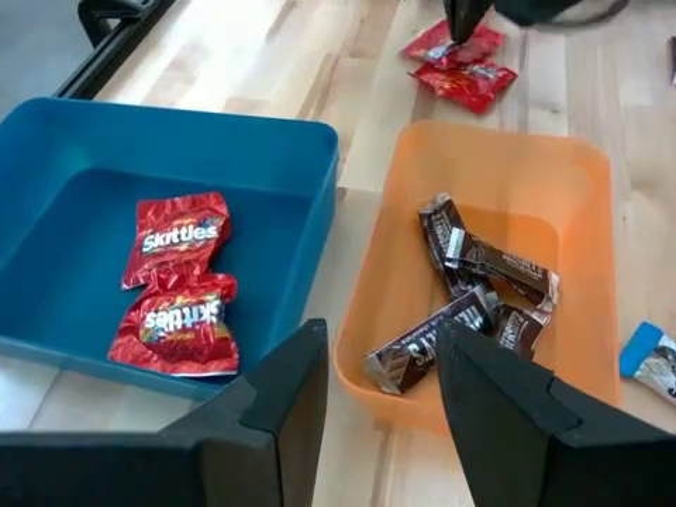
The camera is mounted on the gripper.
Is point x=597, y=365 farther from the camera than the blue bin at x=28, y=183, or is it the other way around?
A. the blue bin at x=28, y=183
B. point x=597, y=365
A.
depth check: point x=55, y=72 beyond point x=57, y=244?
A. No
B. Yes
B.
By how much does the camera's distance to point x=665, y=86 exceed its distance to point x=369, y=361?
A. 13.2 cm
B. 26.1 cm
A.
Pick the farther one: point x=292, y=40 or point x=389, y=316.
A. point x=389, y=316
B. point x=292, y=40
B.
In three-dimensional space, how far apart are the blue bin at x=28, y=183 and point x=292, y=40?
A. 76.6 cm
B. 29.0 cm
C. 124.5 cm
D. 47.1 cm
B.
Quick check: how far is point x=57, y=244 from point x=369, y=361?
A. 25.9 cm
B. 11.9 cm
A.
